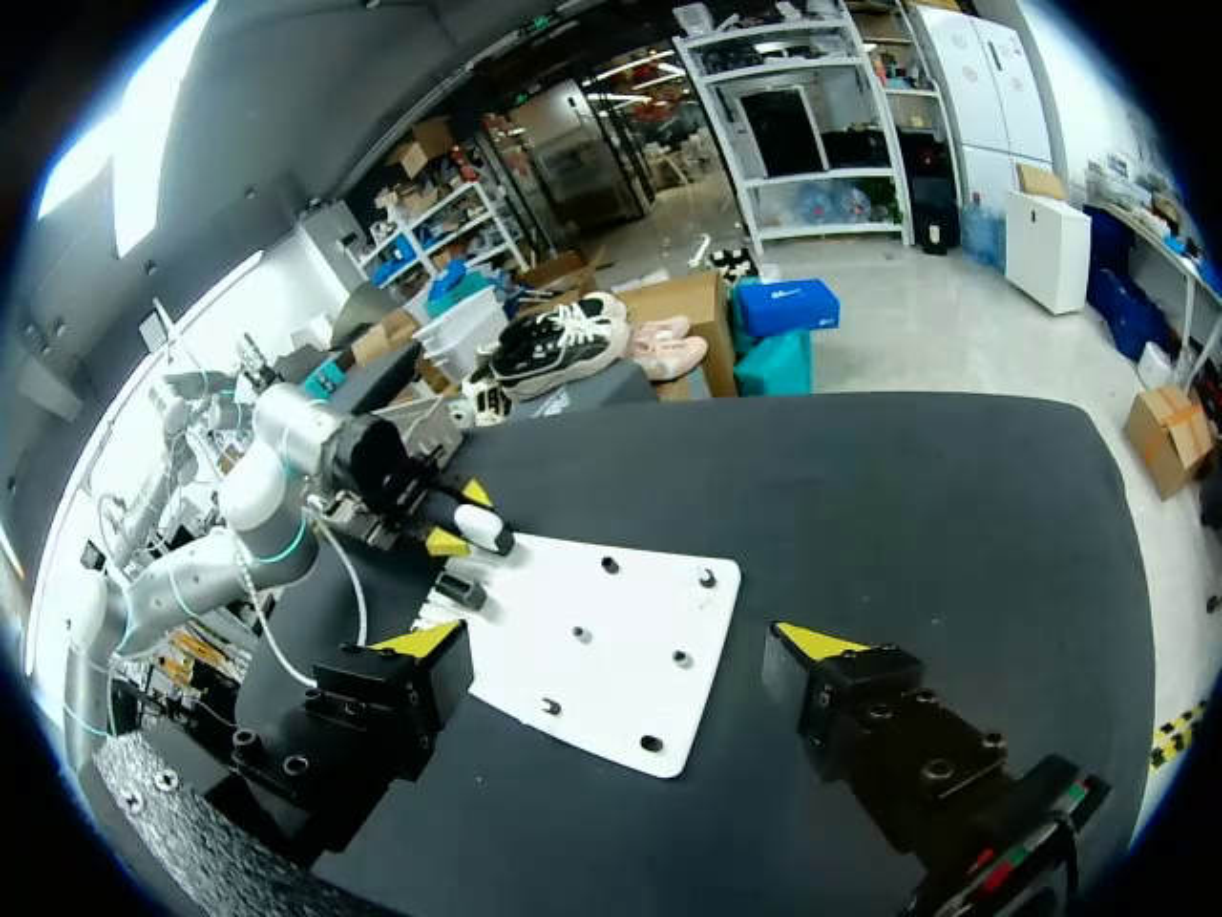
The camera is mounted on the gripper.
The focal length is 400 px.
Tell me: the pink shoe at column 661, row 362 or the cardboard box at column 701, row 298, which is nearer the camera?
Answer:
The pink shoe is closer.
